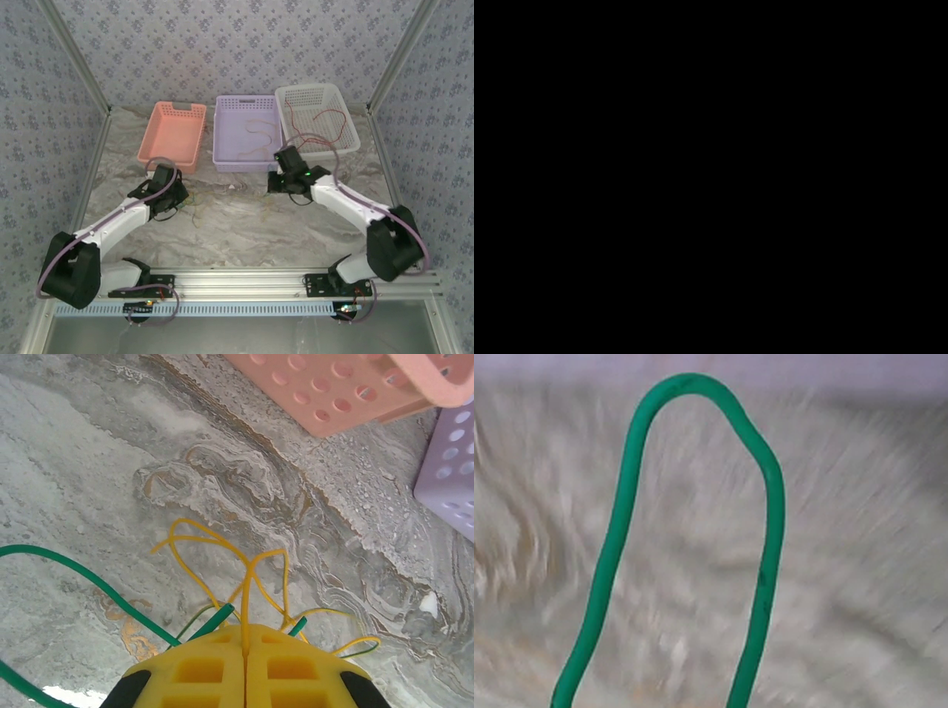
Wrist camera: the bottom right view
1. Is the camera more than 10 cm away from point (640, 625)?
yes
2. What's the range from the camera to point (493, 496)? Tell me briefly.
It's about 21.6 cm away.
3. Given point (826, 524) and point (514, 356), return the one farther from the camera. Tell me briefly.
It would be point (514, 356).
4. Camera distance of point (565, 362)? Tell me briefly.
Point (565, 362) sits about 21.4 cm away.
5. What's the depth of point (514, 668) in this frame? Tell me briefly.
Roughly 20.4 cm.
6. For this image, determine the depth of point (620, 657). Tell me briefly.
19.5 cm.
